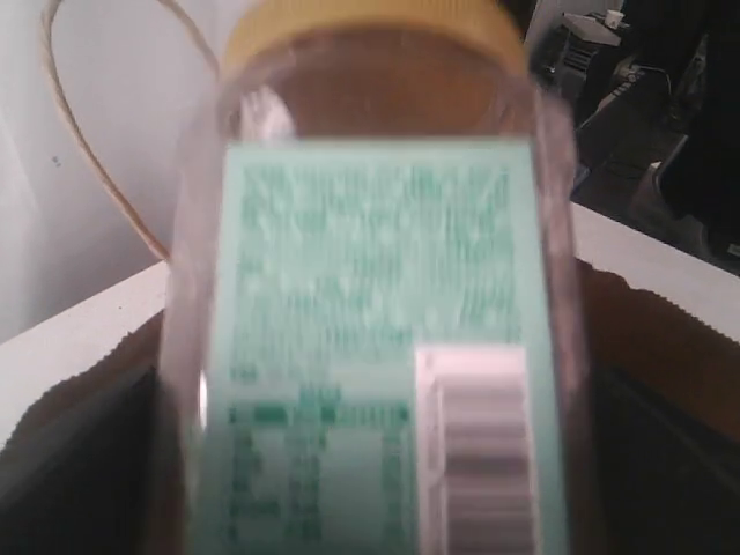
- What depth does the camera see the spot at pixel (x=646, y=252) at?
a. 142.3 cm b. 270.1 cm c. 74.9 cm
- c. 74.9 cm
- Quick one: the spot at pixel (x=591, y=297) or the spot at pixel (x=631, y=199), which is farther out from the camera?
a. the spot at pixel (x=591, y=297) b. the spot at pixel (x=631, y=199)
- b. the spot at pixel (x=631, y=199)
- Not the pixel distance, the real one: how far is the spot at pixel (x=614, y=532) from the spot at pixel (x=631, y=199)?
a. 395.8 cm b. 251.4 cm
- b. 251.4 cm
